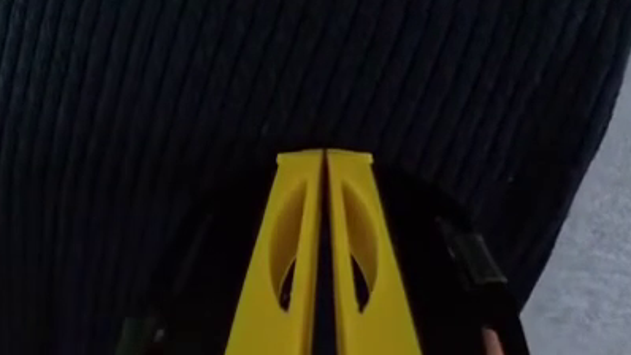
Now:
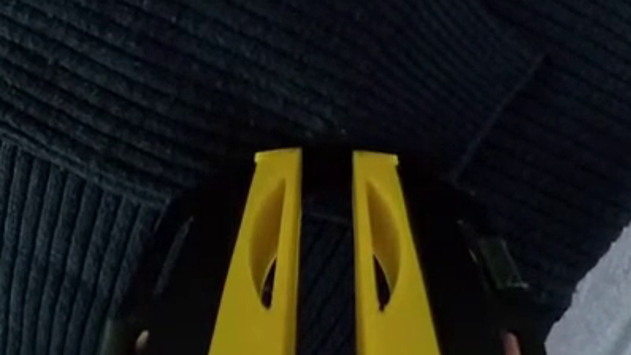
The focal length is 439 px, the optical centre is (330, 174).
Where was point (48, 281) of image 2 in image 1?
out of view
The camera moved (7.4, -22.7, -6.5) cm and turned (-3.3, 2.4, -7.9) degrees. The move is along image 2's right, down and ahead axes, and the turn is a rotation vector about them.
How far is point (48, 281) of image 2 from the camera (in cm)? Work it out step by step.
In image 1: out of view, so can't triangulate
Depth ≈ 21.2 cm
